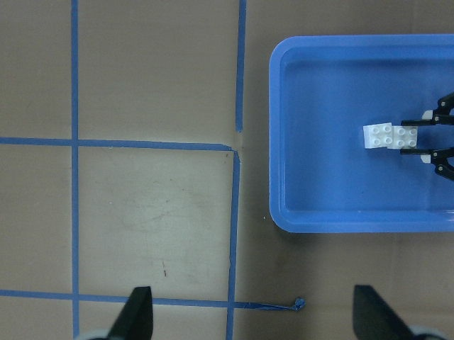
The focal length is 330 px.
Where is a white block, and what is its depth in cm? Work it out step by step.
Pixel: (379, 134)
Edge pixels: (364, 137), (391, 134)
Apparent span = sqrt((391 - 364)^2 + (137 - 134)^2) = 27 px
True span: about 3.6 cm
Distance from the camera = focal length * true span / apparent span = 330 * 3.6 / 27 = 44.0 cm
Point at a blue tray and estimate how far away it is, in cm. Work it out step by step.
Pixel: (335, 85)
Edge pixels: (361, 36), (361, 231)
Apparent span = 231 - 36 = 195 px
True span: about 26.2 cm
Distance from the camera = focal length * true span / apparent span = 330 * 26.2 / 195 = 44.3 cm
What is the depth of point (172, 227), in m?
0.495
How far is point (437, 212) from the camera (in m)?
0.477
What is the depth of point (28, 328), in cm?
51.7
